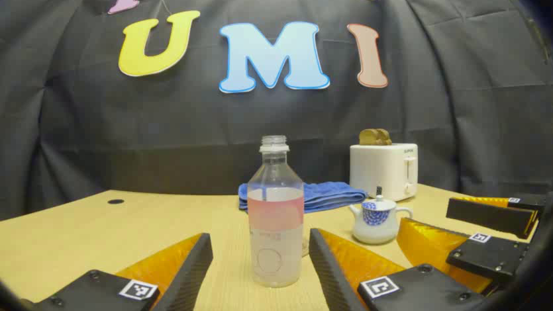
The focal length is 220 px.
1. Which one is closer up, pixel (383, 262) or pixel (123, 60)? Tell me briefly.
That would be pixel (383, 262).
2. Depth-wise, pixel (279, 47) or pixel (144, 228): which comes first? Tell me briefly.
Pixel (144, 228), by the look of it.
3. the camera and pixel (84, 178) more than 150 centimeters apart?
nope
